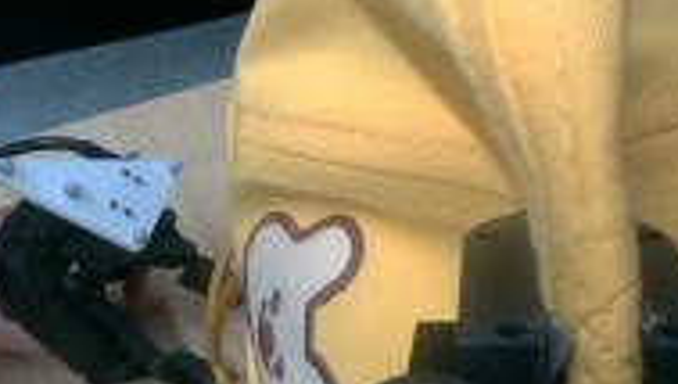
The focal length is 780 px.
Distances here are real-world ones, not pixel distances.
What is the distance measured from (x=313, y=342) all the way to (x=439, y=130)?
4.6cm

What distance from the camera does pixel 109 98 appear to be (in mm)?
1479

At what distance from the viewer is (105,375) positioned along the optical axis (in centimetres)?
40.6

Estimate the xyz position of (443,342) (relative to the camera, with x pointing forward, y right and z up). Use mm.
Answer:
(86, 12, -17)

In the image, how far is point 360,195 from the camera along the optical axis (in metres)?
0.137

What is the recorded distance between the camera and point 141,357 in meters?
0.417

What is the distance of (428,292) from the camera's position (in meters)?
0.130

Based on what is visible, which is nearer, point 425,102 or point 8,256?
point 425,102

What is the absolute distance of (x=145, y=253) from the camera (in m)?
0.458

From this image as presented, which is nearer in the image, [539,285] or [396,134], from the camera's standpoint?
[539,285]

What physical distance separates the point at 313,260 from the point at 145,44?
4.925 ft

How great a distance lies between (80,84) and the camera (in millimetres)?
1505

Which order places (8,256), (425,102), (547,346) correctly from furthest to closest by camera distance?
1. (8,256)
2. (425,102)
3. (547,346)

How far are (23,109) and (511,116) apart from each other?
4.897 feet

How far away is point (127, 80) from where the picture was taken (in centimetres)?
151.0

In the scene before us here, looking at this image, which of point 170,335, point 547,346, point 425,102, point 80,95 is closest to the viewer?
point 547,346

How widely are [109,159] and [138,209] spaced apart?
0.088ft

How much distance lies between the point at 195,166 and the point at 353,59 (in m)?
0.468

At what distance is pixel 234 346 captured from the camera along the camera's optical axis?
489mm

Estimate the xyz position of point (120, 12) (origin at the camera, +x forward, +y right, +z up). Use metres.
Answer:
(1.519, -0.382, 0.320)

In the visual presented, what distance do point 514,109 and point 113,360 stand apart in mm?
359

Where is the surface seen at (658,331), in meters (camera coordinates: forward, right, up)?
(0.075, 0.032, -0.014)

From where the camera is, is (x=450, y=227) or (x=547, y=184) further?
(x=450, y=227)
